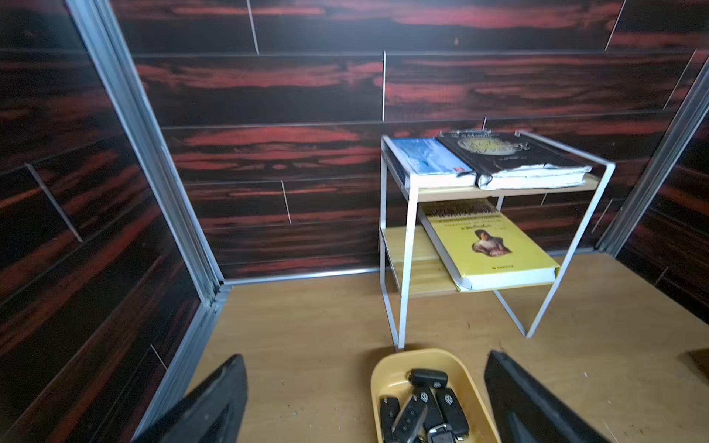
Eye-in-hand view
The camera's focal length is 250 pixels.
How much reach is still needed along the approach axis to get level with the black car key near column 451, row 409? The black car key near column 451, row 409 is 7 in ahead.
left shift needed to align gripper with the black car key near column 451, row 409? no
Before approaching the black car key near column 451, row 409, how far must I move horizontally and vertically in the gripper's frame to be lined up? Move 6 in to the right and 14 in down.
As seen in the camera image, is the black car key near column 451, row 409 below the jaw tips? Yes.
